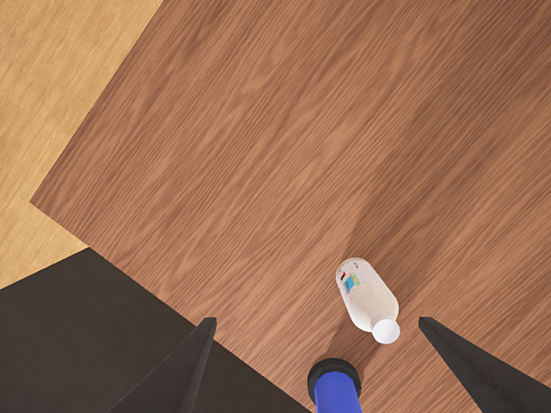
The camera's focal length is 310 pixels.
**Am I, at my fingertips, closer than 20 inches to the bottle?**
Yes

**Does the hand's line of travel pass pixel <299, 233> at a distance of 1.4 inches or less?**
No

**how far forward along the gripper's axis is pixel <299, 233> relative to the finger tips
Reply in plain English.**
Projected onto the approach axis, the distance from the fingertips to pixel <299, 233> comes to 14.6 inches.

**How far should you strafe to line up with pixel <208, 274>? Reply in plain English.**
The side offset from the fingertips to pixel <208, 274> works out to 4.9 inches to the left.

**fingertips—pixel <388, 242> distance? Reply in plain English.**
Distance from the claw tips to pixel <388, 242> is estimated at 16.1 inches.

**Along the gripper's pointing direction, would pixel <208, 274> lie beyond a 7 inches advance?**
Yes

